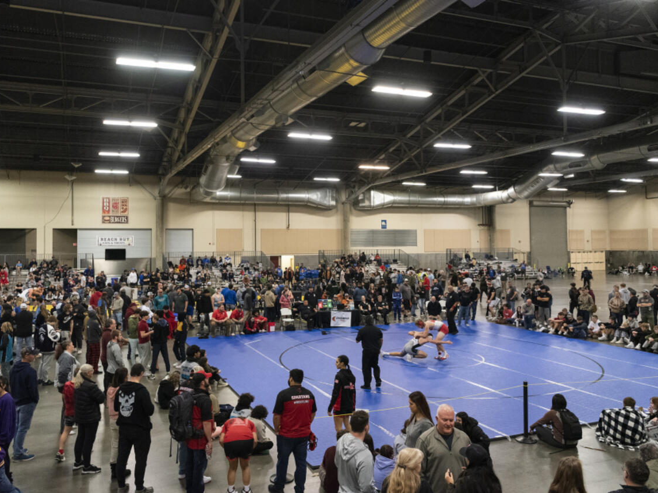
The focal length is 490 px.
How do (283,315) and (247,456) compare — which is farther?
(283,315)

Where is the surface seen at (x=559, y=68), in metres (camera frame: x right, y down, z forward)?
(8.39, -6.50, 17.83)

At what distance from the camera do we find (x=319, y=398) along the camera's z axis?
9.86 meters

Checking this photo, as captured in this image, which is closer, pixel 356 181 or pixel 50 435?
pixel 50 435

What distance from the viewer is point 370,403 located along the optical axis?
31.3 ft

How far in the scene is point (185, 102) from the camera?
18.9m

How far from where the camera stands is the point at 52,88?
17656 mm

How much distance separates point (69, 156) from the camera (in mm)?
27311

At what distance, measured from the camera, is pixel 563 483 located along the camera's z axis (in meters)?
3.73

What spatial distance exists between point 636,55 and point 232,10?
1536 centimetres

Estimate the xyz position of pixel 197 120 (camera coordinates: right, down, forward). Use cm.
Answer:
(-607, -581, 2263)

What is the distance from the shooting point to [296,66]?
11.4 m

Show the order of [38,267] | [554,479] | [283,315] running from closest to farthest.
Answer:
[554,479] → [283,315] → [38,267]

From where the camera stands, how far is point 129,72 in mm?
17444

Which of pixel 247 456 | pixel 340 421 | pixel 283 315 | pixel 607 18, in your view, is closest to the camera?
pixel 247 456

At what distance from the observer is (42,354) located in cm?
1065

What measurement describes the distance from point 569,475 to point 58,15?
16.2 m

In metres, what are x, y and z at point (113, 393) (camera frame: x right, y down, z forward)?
(-2.97, 2.04, 6.79)

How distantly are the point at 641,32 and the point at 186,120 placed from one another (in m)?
15.6

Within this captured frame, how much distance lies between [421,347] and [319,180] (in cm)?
2203

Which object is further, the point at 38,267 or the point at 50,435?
the point at 38,267

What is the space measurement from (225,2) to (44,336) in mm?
8766

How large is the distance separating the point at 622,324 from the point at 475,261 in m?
22.9
